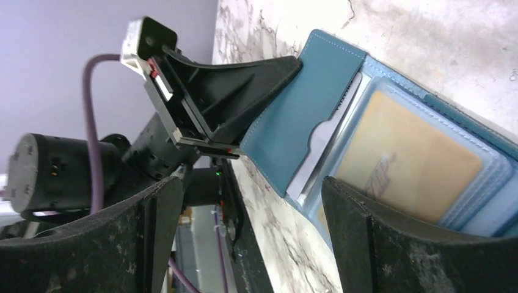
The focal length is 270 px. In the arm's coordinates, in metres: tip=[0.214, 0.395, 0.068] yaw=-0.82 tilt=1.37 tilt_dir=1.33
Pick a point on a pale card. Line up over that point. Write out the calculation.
Pale card: pixel (323, 143)
Where the gripper would land: (312, 180)
Offset right in the image ~ 0.007 m
Offset up in the image ~ 0.022 m
Image right, in the arm's axes = (cos(yaw), sin(yaw)) = (cos(-0.82), sin(-0.82)) = (0.682, -0.731)
Image up, in the arm's axes = (-sin(yaw), cos(yaw)) = (0.731, 0.682)
Move = offset right * image right + offset up * image up = 0.007 * (0.682, -0.731) + 0.022 * (0.731, 0.682) = (0.021, 0.010) m
Target = tip + move = (0.214, 0.395) + (0.021, 0.010) = (0.235, 0.405) m
Length of the move = sqrt(0.021**2 + 0.010**2) = 0.023 m
Lined up to begin with (within 0.02 m)? 0.023 >= 0.02, so no
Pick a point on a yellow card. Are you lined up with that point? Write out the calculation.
Yellow card: pixel (405, 162)
Where the gripper would land: (312, 180)
Offset right in the image ~ 0.061 m
Offset up in the image ~ 0.008 m
Image right, in the arm's axes = (cos(yaw), sin(yaw)) = (cos(-0.82), sin(-0.82)) = (0.682, -0.731)
Image up, in the arm's axes = (-sin(yaw), cos(yaw)) = (0.731, 0.682)
Move = offset right * image right + offset up * image up = 0.061 * (0.682, -0.731) + 0.008 * (0.731, 0.682) = (0.047, -0.039) m
Target = tip + move = (0.214, 0.395) + (0.047, -0.039) = (0.261, 0.356) m
Length of the move = sqrt(0.047**2 + (-0.039)**2) = 0.061 m
Lined up (within 0.02 m)? 0.061 >= 0.02, so no
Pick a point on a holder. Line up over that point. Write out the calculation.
Holder: pixel (305, 115)
Where the gripper would land: (312, 180)
Offset right in the image ~ -0.008 m
Offset up in the image ~ 0.041 m
Image right, in the arm's axes = (cos(yaw), sin(yaw)) = (cos(-0.82), sin(-0.82)) = (0.682, -0.731)
Image up, in the arm's axes = (-sin(yaw), cos(yaw)) = (0.731, 0.682)
Move = offset right * image right + offset up * image up = -0.008 * (0.682, -0.731) + 0.041 * (0.731, 0.682) = (0.025, 0.034) m
Target = tip + move = (0.214, 0.395) + (0.025, 0.034) = (0.239, 0.429) m
Length of the move = sqrt(0.025**2 + 0.034**2) = 0.042 m
Lined up to begin with (within 0.02 m)? 0.042 >= 0.02, so no
